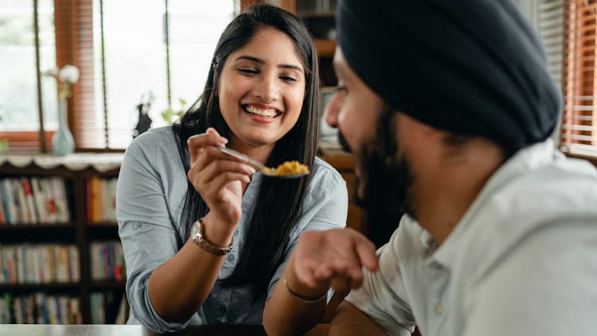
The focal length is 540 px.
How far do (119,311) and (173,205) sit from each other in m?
2.15

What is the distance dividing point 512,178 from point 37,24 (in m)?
3.61

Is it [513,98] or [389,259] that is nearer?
[513,98]

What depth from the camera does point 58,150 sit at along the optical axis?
340 cm

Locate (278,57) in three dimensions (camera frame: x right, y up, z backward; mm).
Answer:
(-52, 295, -1450)

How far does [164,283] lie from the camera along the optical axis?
1.23 metres

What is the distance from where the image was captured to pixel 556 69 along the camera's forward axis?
2908 millimetres

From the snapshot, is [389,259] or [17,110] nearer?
[389,259]

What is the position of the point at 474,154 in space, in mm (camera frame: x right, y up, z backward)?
(243, 18, -748)

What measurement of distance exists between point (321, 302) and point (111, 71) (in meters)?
2.99

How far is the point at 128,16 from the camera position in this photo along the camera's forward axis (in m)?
3.60

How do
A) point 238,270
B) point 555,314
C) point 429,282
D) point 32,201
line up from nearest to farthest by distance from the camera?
point 555,314
point 429,282
point 238,270
point 32,201

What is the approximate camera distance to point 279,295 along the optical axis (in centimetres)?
115

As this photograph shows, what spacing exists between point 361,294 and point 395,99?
0.54 meters

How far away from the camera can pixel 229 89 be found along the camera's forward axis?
4.80 ft

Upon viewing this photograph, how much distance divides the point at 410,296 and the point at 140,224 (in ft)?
2.45

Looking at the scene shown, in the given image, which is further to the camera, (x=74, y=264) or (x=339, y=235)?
(x=74, y=264)

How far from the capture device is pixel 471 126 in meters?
0.71

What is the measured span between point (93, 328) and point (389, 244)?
64 centimetres

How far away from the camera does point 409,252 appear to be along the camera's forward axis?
102 centimetres

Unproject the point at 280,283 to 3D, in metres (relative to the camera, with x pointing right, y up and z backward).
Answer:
(-0.04, -0.25, -1.18)

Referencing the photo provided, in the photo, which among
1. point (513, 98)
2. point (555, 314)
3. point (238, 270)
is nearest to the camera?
point (555, 314)

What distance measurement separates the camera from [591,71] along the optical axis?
8.93 ft
